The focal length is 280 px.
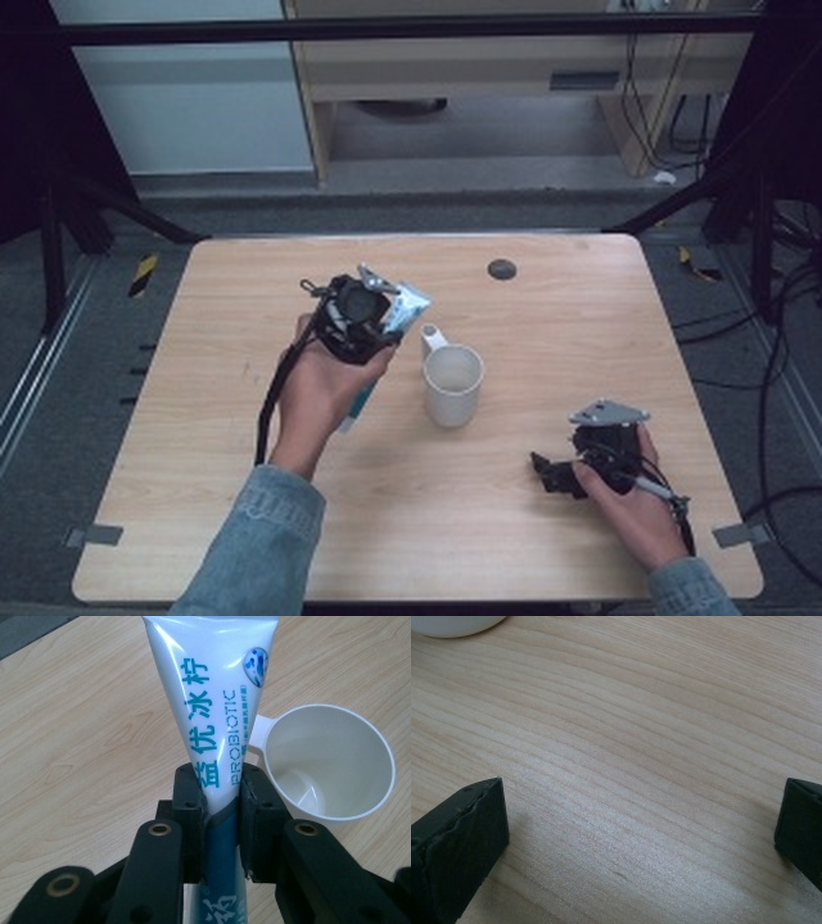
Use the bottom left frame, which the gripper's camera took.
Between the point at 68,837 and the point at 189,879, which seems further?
the point at 68,837

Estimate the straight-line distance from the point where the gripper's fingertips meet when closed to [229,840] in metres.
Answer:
0.027

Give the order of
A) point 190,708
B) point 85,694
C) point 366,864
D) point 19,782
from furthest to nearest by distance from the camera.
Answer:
point 85,694, point 19,782, point 366,864, point 190,708

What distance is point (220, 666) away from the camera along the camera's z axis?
0.258 feet

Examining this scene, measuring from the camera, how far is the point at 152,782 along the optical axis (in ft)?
0.873

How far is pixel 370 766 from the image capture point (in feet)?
0.594

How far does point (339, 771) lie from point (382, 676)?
16.6 cm

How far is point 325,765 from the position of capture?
0.741ft

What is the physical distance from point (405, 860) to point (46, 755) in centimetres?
34.3

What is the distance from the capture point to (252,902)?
226 millimetres

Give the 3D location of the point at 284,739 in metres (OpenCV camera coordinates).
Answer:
(0.056, -0.021, 0.202)

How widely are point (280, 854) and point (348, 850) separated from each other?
7.75 inches

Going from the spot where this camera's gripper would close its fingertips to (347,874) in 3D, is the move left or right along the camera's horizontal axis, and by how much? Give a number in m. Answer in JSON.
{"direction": "right", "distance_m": 0.026}

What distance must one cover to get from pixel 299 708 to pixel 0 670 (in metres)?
0.350

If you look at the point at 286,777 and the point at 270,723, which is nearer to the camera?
the point at 270,723

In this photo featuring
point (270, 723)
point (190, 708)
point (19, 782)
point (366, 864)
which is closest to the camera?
point (190, 708)

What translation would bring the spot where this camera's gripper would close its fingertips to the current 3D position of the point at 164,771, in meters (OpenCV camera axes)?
(-0.044, -0.006, 0.156)

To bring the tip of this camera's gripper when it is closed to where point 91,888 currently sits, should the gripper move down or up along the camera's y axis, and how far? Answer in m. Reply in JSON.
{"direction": "down", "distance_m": 0.017}

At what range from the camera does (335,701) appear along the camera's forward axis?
0.300 m

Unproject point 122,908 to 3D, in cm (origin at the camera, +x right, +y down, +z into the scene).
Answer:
(-1.5, 2.4, 4.8)

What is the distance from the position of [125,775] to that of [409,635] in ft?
1.166

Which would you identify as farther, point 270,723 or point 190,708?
point 270,723

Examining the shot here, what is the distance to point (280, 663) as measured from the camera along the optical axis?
32.0 centimetres

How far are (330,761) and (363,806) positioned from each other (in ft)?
0.172

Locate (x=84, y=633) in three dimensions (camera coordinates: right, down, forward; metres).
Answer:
(-0.155, -0.174, 0.344)

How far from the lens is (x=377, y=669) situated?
315mm

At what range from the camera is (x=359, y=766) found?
0.193 meters
